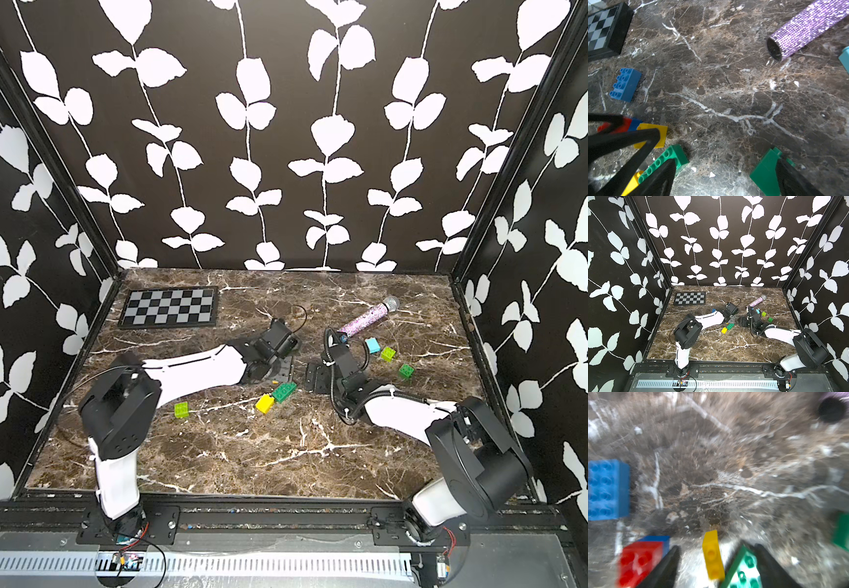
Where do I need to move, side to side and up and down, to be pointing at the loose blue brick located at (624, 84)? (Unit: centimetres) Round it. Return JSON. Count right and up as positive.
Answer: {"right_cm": -20, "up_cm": 2}
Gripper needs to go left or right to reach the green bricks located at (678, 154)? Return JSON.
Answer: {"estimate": "left"}
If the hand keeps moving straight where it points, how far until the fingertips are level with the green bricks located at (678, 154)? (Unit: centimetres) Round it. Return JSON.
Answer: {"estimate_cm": 4}
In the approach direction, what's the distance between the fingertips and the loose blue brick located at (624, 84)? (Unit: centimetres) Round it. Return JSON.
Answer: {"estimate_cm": 15}
